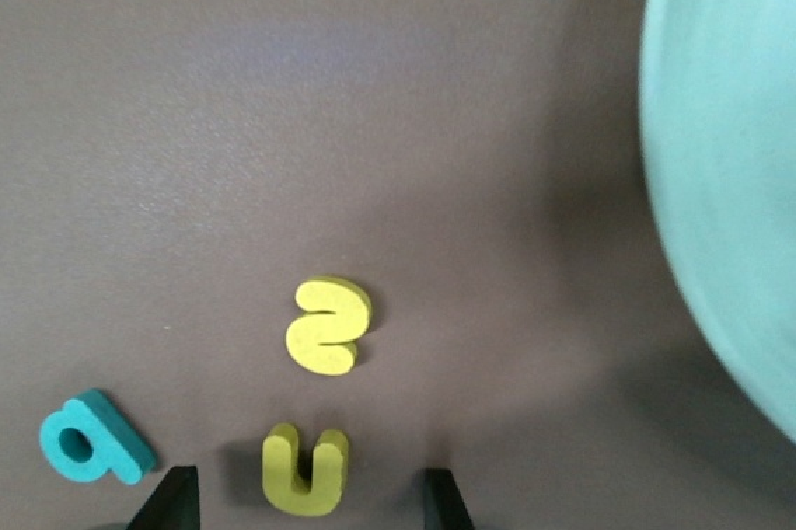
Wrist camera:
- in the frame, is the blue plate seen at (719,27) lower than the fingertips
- No.
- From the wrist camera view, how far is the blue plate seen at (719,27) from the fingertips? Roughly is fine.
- Something like 15 cm.
